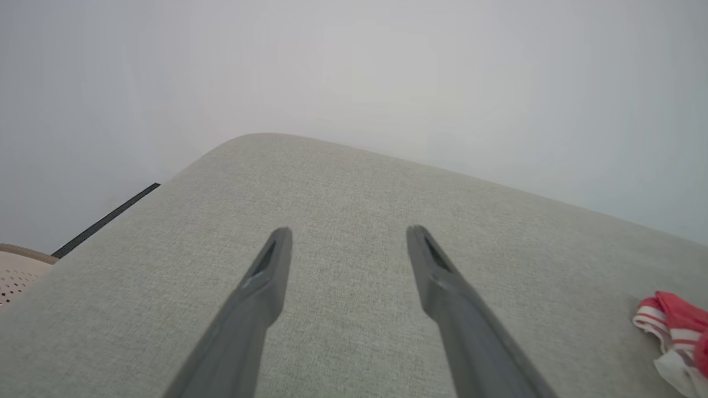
lens-to-surface at x=54, y=126 distance:
20.7 in.
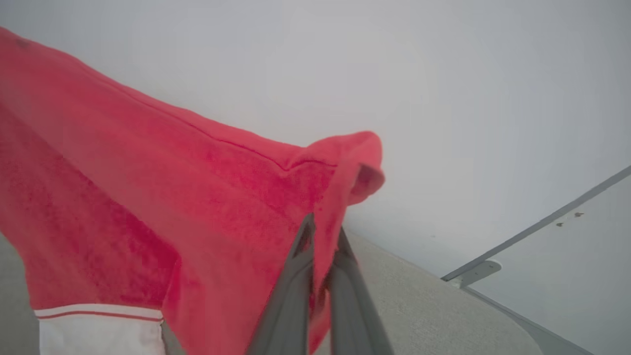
lens-to-grey rail @ x=531, y=230 distance:
18.7 in.
